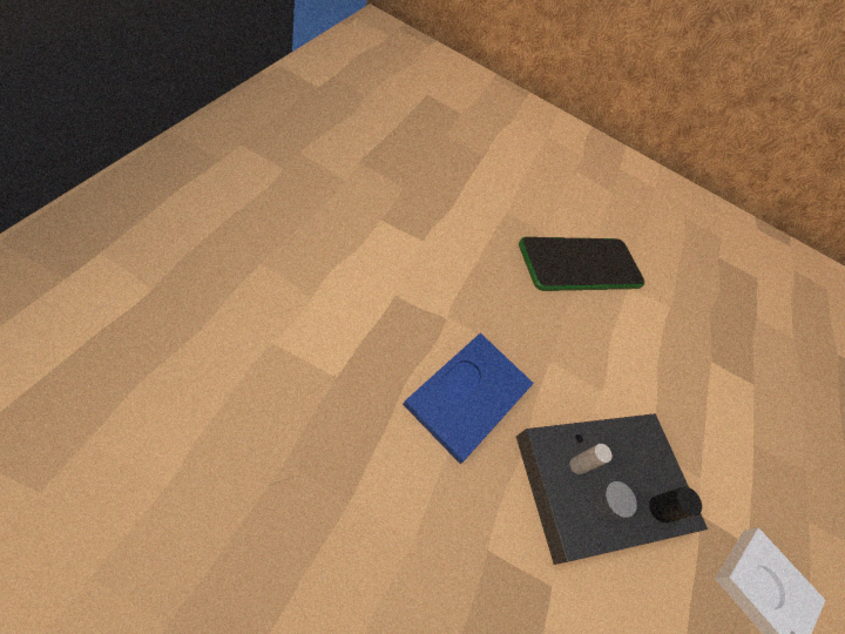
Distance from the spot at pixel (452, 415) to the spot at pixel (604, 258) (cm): 27.5cm
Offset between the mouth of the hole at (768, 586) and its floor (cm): 0.5cm
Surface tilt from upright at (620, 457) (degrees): 90 degrees
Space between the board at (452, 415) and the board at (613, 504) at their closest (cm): 1.8cm
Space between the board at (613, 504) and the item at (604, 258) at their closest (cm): 14.3cm
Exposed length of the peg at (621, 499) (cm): 1.7cm
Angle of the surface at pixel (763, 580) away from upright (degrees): 90 degrees
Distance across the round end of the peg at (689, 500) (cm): 2.0cm
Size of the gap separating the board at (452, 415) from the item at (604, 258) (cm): 9.7cm
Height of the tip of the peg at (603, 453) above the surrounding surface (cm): 3.4cm
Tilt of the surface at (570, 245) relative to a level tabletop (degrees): 0 degrees
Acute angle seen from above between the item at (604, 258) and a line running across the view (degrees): 13 degrees
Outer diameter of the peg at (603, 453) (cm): 1.4cm
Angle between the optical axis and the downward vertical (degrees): 36 degrees
